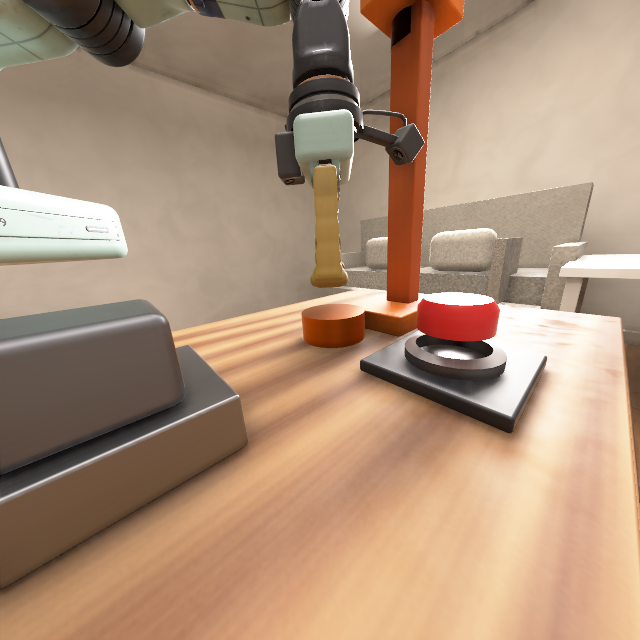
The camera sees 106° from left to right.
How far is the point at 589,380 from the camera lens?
0.163 m

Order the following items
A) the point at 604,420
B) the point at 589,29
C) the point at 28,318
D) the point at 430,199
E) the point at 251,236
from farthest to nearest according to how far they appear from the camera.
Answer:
the point at 251,236 → the point at 430,199 → the point at 589,29 → the point at 604,420 → the point at 28,318

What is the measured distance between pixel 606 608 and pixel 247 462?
0.124 m

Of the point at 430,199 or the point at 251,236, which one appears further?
the point at 251,236

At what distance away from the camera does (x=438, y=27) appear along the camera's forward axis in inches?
10.02

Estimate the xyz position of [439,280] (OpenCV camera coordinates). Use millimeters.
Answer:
(963, -318, 1927)

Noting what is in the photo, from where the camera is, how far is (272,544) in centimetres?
8.3

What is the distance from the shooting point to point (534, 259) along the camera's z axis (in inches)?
73.64

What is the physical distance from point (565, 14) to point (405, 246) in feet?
10.686

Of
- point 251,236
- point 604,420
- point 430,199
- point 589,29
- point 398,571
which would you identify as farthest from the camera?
point 251,236

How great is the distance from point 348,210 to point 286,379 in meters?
4.065

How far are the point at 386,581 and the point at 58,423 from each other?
12.0cm

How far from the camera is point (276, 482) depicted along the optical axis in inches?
4.14

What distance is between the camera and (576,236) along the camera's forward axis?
167.8 cm

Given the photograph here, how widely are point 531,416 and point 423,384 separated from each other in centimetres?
5.7

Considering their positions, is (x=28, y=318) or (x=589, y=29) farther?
(x=589, y=29)

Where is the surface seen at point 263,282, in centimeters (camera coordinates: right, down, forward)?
(-85.6, -56.8, 362.3)

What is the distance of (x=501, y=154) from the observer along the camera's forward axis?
7.514 feet

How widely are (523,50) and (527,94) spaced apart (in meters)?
0.345

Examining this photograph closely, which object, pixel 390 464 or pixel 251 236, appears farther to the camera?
pixel 251 236

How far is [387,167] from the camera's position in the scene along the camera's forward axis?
316.4 centimetres

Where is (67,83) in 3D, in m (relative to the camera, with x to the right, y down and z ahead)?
(-2.193, -2.054, 2.077)

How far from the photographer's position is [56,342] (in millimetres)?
81
